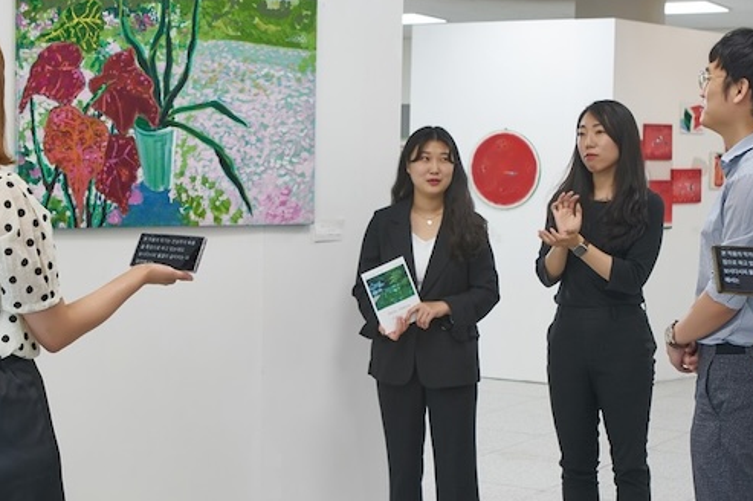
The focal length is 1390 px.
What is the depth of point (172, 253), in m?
2.81
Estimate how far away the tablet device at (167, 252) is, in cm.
282.0
